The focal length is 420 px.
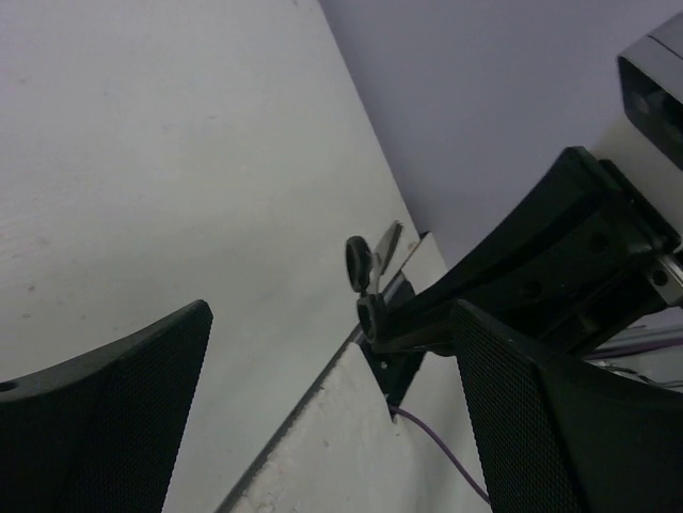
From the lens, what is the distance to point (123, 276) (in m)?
0.279

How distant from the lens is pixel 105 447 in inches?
3.59

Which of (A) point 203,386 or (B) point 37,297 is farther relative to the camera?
(A) point 203,386

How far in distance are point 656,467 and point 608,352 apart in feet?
2.592

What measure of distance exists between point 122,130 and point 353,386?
329 mm

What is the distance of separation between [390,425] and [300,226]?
260 mm

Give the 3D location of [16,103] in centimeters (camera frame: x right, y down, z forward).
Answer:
(-20.5, -9.7, 25.4)

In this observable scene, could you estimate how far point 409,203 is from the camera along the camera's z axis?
32.02 inches

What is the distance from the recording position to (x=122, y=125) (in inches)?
12.30

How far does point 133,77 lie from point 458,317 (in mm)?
330

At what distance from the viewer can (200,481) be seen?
0.284 m

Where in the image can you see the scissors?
(370, 262)

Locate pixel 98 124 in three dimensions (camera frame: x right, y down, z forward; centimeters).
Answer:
(-18.0, -9.7, 29.6)

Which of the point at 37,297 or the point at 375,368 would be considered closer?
the point at 37,297

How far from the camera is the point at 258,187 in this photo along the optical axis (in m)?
0.428

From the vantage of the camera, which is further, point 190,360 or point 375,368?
point 375,368

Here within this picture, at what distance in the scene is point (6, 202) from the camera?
0.234 m

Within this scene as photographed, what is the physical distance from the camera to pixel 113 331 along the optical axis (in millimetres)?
264
